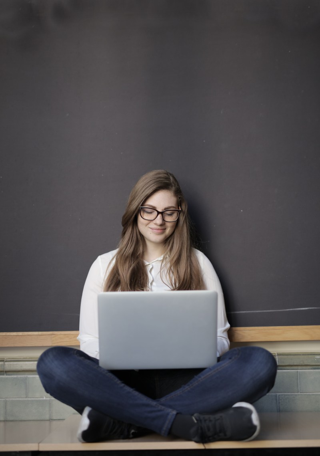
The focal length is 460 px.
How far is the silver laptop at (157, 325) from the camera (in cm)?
152.1
